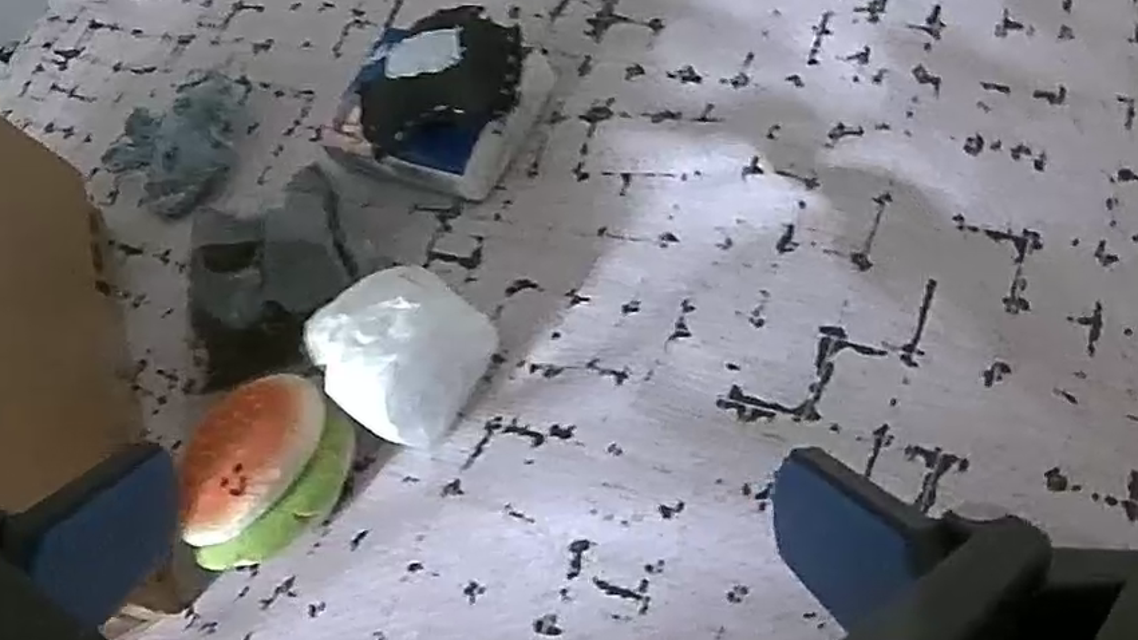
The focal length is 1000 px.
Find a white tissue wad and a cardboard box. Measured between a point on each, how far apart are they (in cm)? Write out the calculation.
White tissue wad: pixel (399, 344), depth ≈ 26.0 cm
Cardboard box: pixel (14, 362), depth ≈ 28.2 cm
Difference across the image ≈ 12.2 cm
Depth difference = 28.2 − 26.0 = 2.2 cm
Straight-line distance = √(difference across the image² + depth difference²) = √(12.2² + 2.2²) = 12.4 cm
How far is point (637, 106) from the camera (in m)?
0.314
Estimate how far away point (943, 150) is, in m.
0.243
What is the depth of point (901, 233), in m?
0.237
